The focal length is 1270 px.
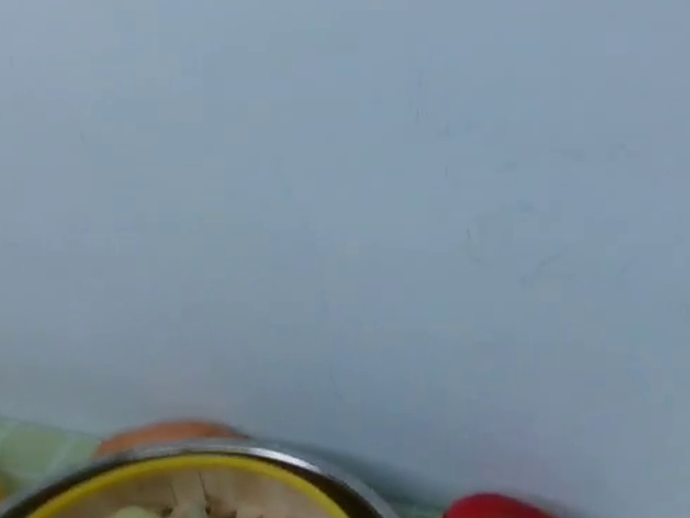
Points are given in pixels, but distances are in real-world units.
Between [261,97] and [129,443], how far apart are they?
0.256 meters

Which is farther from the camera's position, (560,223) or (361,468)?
(361,468)

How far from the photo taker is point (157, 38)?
64.1 centimetres

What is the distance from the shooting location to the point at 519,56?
57.0cm

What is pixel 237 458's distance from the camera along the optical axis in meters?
0.688

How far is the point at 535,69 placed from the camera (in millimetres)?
572

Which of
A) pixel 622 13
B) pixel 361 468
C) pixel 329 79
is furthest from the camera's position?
pixel 361 468

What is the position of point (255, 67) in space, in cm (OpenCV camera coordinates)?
(-4.3, -9.2, 63.0)

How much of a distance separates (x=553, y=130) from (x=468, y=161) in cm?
5.0

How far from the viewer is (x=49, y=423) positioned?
89.4 centimetres

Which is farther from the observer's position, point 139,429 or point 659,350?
point 139,429

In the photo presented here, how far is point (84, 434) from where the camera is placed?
2.886 feet

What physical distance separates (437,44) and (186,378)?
1.051 ft

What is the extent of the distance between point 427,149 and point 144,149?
162 millimetres

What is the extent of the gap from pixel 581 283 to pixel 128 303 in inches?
11.36

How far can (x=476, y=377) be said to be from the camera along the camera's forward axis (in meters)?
0.716

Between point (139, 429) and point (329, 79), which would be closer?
point (329, 79)

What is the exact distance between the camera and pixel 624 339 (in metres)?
0.657

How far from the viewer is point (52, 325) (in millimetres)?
826

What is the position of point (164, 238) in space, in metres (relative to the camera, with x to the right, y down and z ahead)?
(-0.101, -0.011, 0.735)

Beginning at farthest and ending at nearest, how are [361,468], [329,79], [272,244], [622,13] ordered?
[361,468] > [272,244] > [329,79] > [622,13]

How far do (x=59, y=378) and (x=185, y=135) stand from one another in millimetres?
255

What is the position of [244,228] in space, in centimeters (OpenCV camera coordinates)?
(-5.5, -1.6, 70.6)
